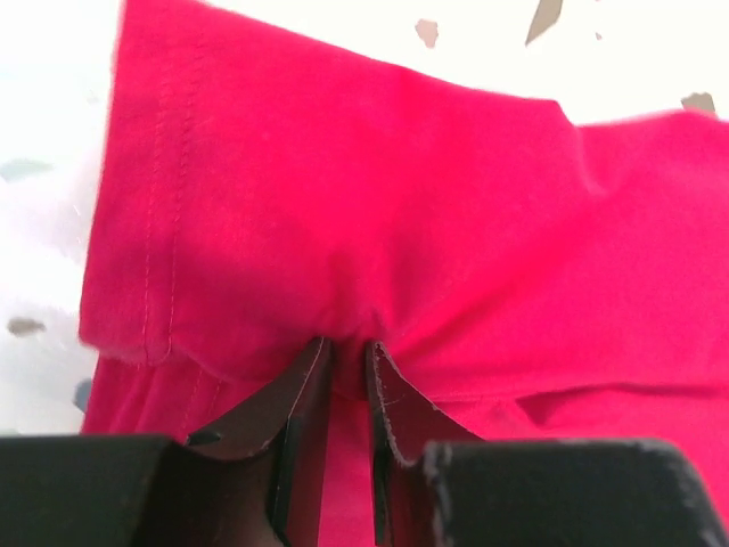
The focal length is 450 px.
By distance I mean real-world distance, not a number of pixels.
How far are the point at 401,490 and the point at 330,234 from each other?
0.101 m

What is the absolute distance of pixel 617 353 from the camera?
16.7 centimetres

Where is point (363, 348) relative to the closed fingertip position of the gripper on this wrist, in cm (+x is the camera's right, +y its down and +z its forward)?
(0.6, -0.2, -0.9)

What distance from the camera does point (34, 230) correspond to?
126 millimetres

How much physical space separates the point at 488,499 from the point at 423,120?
13.3 centimetres

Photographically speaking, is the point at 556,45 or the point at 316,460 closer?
the point at 316,460

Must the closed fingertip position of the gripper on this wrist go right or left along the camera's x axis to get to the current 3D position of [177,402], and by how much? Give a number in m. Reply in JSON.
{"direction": "left", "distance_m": 0.053}

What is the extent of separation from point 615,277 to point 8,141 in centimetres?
20.0

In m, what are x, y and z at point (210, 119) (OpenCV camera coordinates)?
(-0.048, -0.047, 0.130)

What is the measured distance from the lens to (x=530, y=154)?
0.498 ft

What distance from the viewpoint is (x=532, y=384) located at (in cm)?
16.1

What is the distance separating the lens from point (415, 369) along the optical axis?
15.2 centimetres

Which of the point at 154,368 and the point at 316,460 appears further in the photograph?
the point at 154,368

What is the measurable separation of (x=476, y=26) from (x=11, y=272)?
6.43 inches

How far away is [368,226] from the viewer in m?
0.143

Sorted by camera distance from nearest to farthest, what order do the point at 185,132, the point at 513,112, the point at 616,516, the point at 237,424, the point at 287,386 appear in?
the point at 616,516
the point at 237,424
the point at 287,386
the point at 185,132
the point at 513,112

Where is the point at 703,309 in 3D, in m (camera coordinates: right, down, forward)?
(0.133, 0.013, 0.177)

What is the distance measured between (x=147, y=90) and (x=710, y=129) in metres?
0.199

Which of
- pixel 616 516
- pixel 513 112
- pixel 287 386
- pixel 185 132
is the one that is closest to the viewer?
pixel 616 516

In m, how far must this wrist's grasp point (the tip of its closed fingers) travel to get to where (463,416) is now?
0.051

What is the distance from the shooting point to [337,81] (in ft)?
0.451

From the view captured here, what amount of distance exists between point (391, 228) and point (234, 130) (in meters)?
0.057

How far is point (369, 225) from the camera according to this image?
143 mm

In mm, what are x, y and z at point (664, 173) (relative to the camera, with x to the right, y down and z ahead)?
(111, -39, 167)

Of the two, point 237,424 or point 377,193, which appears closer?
point 237,424

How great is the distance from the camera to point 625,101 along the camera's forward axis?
16.8 cm

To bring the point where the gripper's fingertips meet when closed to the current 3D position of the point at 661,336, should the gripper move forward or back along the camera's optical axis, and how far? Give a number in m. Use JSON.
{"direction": "forward", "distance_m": 0.024}
